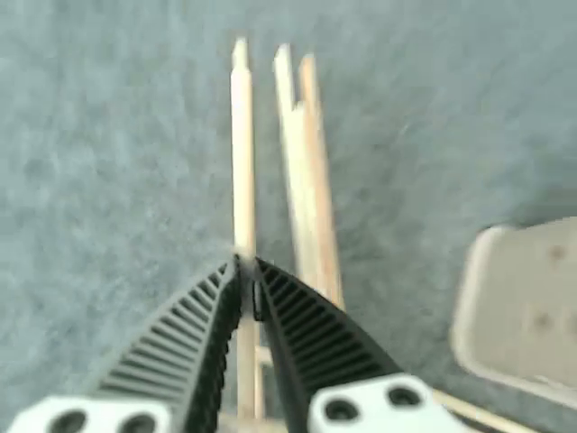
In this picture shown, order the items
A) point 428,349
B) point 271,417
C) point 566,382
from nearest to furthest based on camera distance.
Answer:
1. point 566,382
2. point 271,417
3. point 428,349

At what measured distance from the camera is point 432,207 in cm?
19.9

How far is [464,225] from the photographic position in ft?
0.659

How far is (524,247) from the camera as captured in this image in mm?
173

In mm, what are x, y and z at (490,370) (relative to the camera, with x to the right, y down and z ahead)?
(92, 69, 184)

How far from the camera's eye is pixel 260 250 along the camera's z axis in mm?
179

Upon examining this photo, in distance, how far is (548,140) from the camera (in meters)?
0.219

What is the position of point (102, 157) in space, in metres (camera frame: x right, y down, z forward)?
(-0.078, -0.025, 0.172)

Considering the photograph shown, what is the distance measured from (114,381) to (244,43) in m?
0.160

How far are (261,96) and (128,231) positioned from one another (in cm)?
8.5

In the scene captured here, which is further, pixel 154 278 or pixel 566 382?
pixel 154 278

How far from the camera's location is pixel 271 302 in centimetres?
10.9

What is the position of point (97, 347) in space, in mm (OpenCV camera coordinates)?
(-73, 51, 158)

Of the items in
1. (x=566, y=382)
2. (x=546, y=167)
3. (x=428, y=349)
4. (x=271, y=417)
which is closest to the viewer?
(x=566, y=382)

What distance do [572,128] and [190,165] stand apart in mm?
205

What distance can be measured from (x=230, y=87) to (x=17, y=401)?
0.153 m

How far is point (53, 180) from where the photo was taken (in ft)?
0.547

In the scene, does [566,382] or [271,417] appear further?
[271,417]

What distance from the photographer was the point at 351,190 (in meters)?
0.192

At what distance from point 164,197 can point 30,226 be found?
2.06 inches

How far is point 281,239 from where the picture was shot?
18.1 centimetres

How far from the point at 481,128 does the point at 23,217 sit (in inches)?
8.52

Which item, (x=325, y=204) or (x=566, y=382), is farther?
(x=325, y=204)
